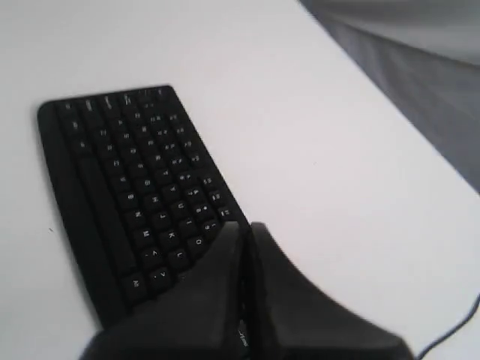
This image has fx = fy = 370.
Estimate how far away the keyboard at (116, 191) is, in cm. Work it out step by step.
True span ≈ 15.0 cm
Endpoints: (63, 222), (203, 144)
Span in pixels = √((203 − 63)² + (222 − 144)²) = 160 px
Distance from the camera = focal length × true span ÷ span in pixels = 370 × 15.0 ÷ 160 = 34.7 cm
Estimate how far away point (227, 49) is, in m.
0.53
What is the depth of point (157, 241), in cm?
31.3
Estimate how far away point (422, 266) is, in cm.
41.3
